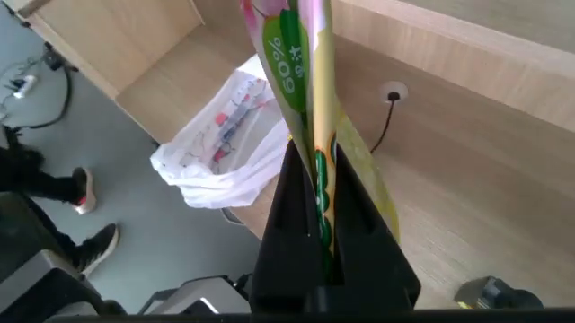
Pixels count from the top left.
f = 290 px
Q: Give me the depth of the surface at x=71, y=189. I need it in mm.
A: 1450
